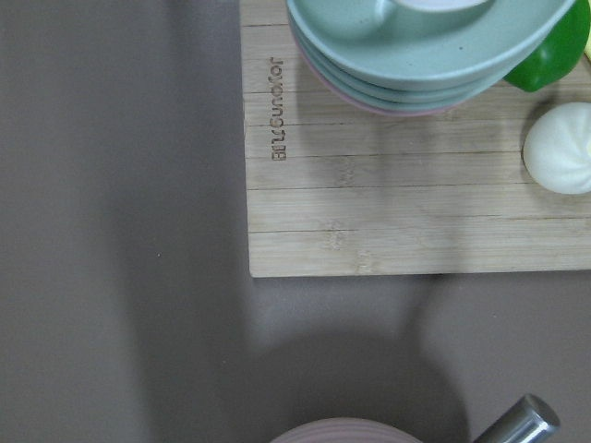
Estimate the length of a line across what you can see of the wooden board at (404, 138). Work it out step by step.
Actual size ≈ 19.8 cm
Opposite edges: (245, 138), (524, 138)
Apparent size = 524 - 245 = 279 px
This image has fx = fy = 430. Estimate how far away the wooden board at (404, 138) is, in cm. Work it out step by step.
Distance from the camera = focal length · actual size / apparent size = 430 · 19.8 / 279 = 30.5 cm
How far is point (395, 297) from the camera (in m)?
0.323
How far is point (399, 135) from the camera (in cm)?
30.4
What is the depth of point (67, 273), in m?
0.329
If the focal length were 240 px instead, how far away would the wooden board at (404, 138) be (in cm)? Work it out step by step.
Distance from the camera = focal length · actual size / apparent size = 240 · 19.8 / 279 = 17.0 cm
